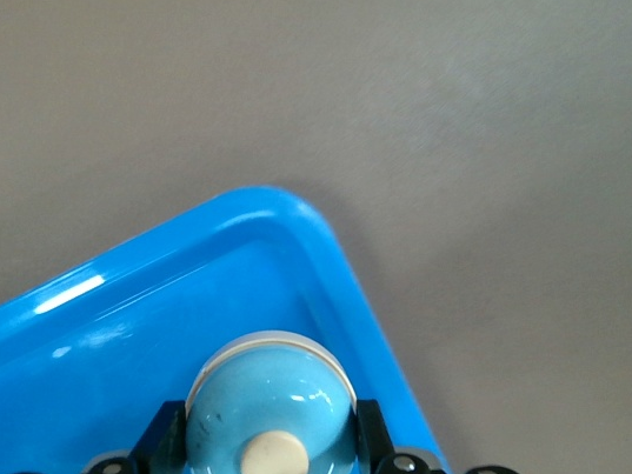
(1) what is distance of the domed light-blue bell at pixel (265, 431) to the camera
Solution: roughly 0.130 metres
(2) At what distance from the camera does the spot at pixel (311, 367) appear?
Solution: roughly 0.145 metres
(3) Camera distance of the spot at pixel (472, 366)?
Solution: roughly 0.236 metres
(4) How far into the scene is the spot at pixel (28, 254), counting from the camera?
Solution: roughly 0.225 metres
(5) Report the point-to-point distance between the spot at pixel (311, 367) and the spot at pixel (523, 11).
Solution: roughly 0.208 metres
